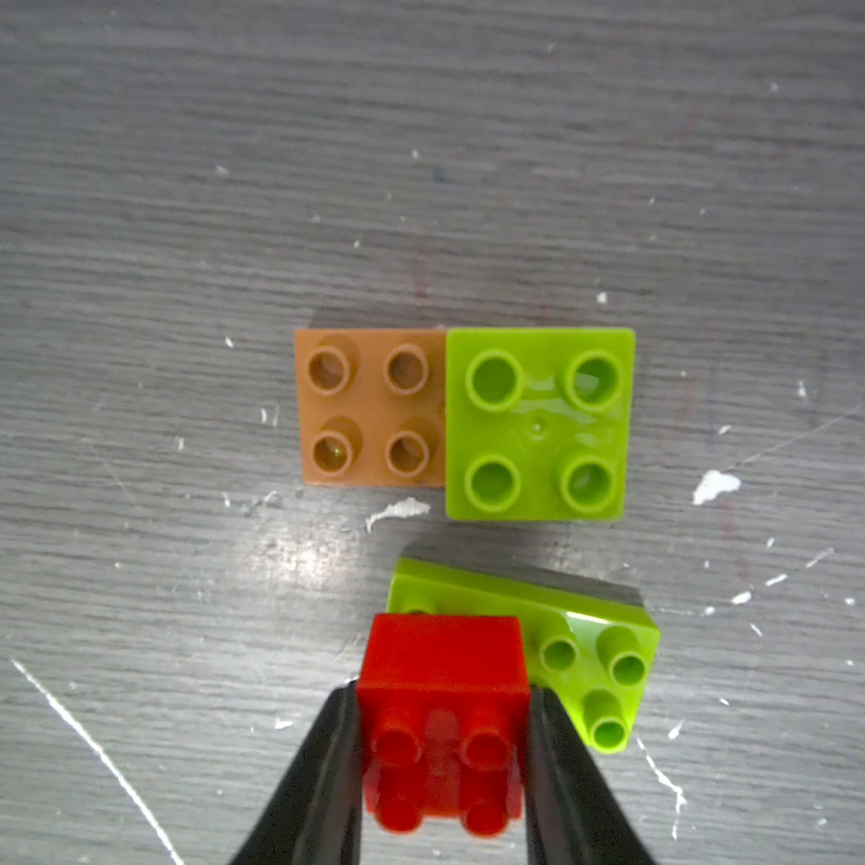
If the lime green oblong studded brick at (x=599, y=659) were nudged slightly to the right in the image, would the gap between it and the tan square studded brick at (x=370, y=409) in the photo shrink?
1: no
2: yes

1

To avoid crossing, the arm entering from the image's right edge should take which object, the tan square studded brick at (x=370, y=409) or the lime green oblong studded brick at (x=599, y=659)?
1: the tan square studded brick
2: the lime green oblong studded brick

2

